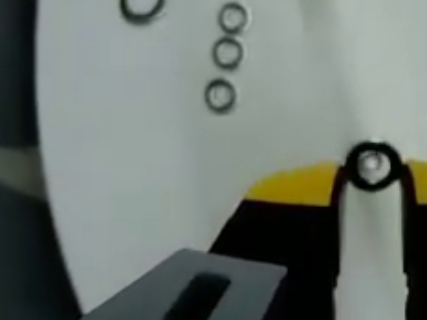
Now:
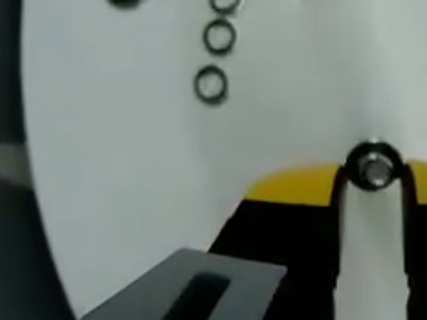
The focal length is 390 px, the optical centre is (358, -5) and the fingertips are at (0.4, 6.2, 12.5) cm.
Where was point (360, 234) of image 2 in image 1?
[359, 234]
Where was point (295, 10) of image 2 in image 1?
[298, 30]
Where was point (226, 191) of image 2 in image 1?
[227, 192]
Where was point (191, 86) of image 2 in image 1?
[201, 97]
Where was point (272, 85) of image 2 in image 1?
[276, 96]
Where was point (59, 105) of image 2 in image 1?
[73, 112]
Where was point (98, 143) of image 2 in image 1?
[111, 148]
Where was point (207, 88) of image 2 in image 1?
[217, 99]
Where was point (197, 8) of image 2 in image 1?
[206, 26]
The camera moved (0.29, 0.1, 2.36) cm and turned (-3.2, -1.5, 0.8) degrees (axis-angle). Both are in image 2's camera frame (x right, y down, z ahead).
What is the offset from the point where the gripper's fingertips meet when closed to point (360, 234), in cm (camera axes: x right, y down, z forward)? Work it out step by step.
In image 1: (359, 234)
Lens distortion: large, but it mostly cancels out here
With the camera's turn undone = (359, 234) rotated by (3.2, 1.5, -0.8) degrees = (372, 205)
Disparity in y = 205 − 234 = -29 px
Pixels from centre = 205 − (-5) = 210 px
Depth = (focal length × move down − pixels from centre × move ahead) / disparity = (390 × 0.1 − 210 × 2.36) / (-29) = (39 − 495.6) / (-29) = -456.6 / (-29) = 15.7 cm
Right of the camera ≈ 0.1 cm
Down from the camera ≈ 11.2 cm
From the fingertips = (right, down, depth) − fingertips = (0.1, 11.2, 15.7) − (0.4, 6.2, 12.5) = (-0.3, 5.0, 3.2) cm
Between the fingers? no
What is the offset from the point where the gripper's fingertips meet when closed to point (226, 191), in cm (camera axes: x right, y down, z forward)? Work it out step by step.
In image 1: (227, 192)
Lens distortion: large, but it mostly cancels out here
With the camera's turn undone = (227, 192) rotated by (3.2, 1.5, -0.8) degrees = (244, 166)
Disparity in y = 166 − 191 = -25 px
Pixels from centre = 166 − (-5) = 171 px
Depth = (focal length × move down − pixels from centre × move ahead) / disparity = (390 × 0.1 − 171 × 2.36) / (-25) = (39 − 403.56) / (-25) = -364.56 / (-25) = 14.6 cm
Right of the camera ≈ -5.7 cm
Down from the camera ≈ 8.5 cm
From the fingertips = (right, down, depth) − fingertips = (-5.7, 8.5, 14.6) − (0.4, 6.2, 12.5) = (-6.1, 2.3, 2.1) cm
Between the fingers? no
